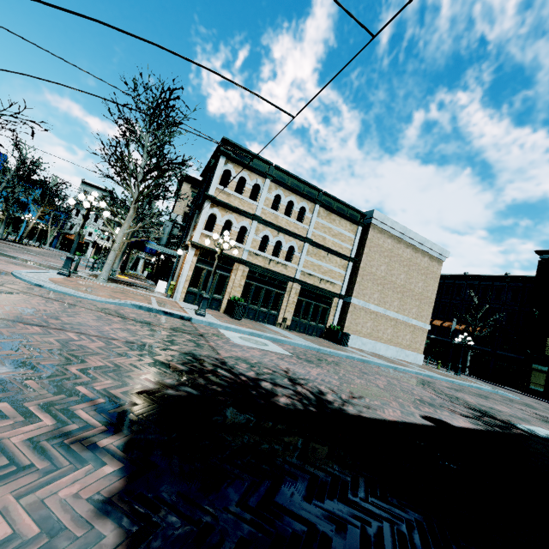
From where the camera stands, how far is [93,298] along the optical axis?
815cm

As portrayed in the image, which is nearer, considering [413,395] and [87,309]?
[87,309]

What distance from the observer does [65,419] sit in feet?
7.30

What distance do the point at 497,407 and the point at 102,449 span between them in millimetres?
14554

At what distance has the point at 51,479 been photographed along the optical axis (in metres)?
1.63

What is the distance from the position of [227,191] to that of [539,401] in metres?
29.8

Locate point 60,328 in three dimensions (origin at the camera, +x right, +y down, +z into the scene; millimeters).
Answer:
(-3582, 897, 4594)

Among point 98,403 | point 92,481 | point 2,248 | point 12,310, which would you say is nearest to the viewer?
point 92,481

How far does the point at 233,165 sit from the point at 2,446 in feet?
54.2

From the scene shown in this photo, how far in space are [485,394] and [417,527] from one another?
58.3 ft

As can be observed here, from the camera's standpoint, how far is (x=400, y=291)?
2267cm

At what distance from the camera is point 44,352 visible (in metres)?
3.40

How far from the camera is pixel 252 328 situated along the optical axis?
1263 cm

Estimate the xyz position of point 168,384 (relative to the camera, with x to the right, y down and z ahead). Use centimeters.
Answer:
(-137, 142, 354)

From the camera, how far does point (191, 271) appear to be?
1548cm

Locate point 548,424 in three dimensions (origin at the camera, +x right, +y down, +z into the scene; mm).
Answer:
(10577, 5777, 10594)

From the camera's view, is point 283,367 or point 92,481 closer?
point 92,481

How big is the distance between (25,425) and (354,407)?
4.64 metres

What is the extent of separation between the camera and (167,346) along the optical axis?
546 cm

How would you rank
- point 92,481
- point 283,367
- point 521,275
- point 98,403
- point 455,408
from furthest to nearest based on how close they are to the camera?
point 521,275 → point 455,408 → point 283,367 → point 98,403 → point 92,481

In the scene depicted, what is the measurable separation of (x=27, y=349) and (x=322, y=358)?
8576mm

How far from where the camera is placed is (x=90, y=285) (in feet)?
35.2
